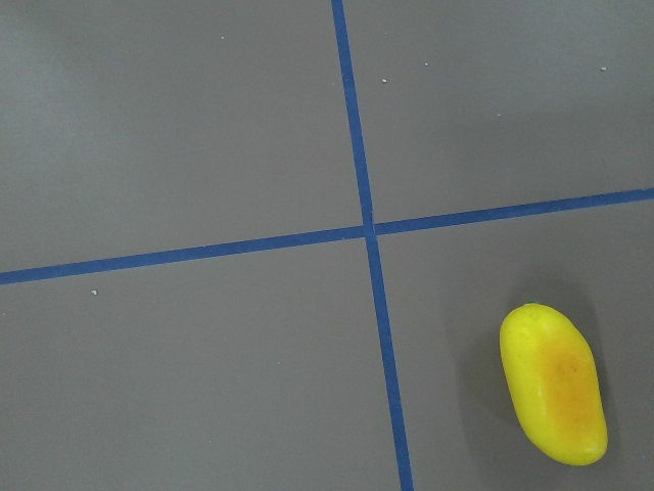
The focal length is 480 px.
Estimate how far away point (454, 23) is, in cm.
41.2
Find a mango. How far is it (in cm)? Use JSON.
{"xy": [552, 382], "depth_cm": 32.9}
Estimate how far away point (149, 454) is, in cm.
37.4
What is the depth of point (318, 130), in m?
0.401
